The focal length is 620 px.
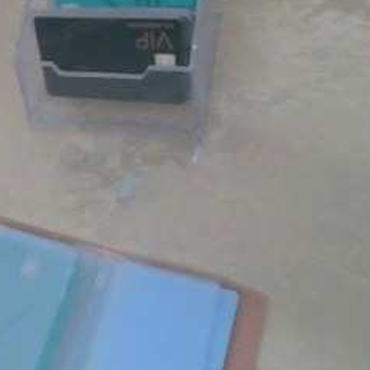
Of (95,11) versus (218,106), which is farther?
(218,106)

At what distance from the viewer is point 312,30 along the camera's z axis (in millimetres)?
377

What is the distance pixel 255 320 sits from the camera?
0.311 metres

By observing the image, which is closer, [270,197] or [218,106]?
[270,197]

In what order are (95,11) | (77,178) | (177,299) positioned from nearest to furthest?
(177,299) → (95,11) → (77,178)

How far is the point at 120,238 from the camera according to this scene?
1.101ft

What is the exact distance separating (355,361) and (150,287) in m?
0.095

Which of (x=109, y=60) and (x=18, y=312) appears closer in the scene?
(x=18, y=312)

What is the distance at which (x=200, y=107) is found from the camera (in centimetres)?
36.3

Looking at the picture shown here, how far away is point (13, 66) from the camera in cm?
39.4

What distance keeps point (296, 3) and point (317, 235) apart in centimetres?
14.9

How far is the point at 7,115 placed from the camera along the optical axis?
378 mm

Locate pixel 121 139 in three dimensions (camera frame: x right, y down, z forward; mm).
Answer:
(-37, -27, 360)

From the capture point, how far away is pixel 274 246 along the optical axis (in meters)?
0.324

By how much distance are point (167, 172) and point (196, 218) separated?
31 mm

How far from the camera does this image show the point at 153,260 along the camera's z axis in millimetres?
328

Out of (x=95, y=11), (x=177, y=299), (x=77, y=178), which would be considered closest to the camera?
(x=177, y=299)

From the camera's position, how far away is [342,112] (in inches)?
13.85

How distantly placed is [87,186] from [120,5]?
0.345 feet

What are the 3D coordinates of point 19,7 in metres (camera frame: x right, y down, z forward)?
(-0.116, -0.125, 0.416)

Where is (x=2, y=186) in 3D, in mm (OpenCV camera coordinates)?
(-107, 1, 357)

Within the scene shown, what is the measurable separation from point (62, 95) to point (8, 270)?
0.109 metres
